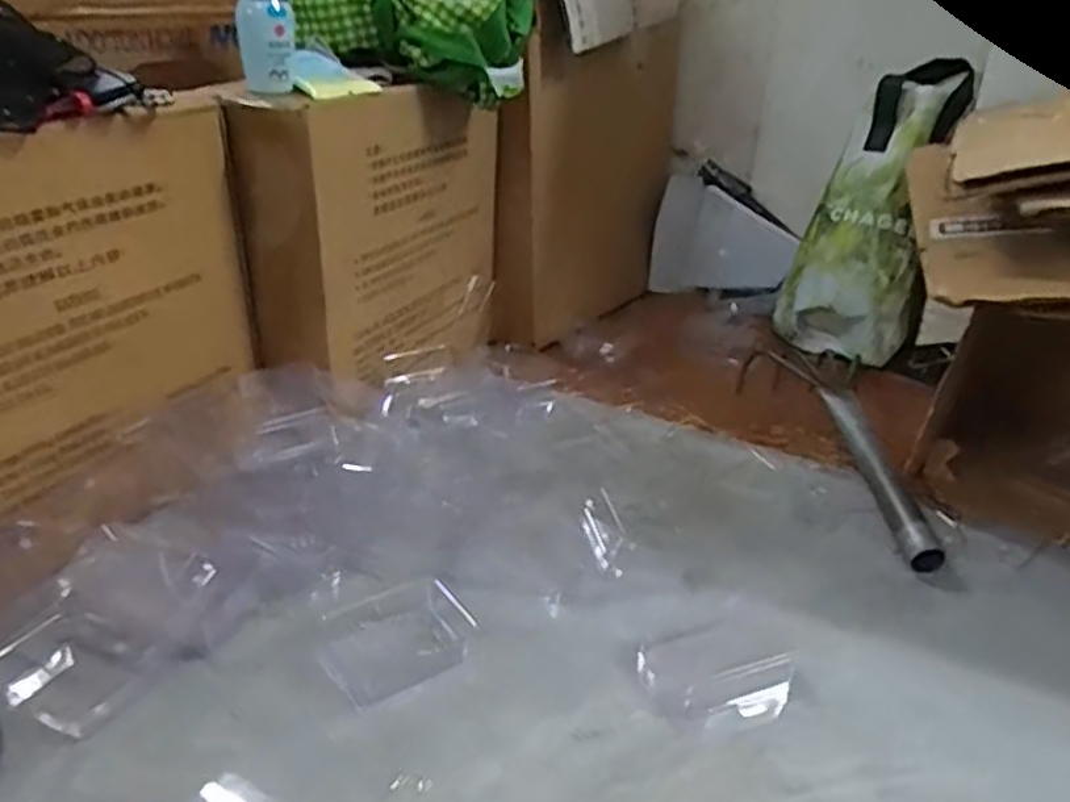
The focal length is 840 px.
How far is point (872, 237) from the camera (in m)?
0.855
